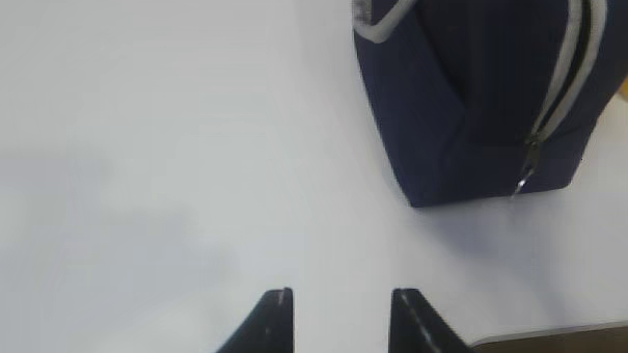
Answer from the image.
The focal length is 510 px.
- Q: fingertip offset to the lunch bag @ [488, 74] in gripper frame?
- 87 mm to the right, 30 mm up, 203 mm forward.
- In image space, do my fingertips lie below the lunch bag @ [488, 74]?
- Yes.
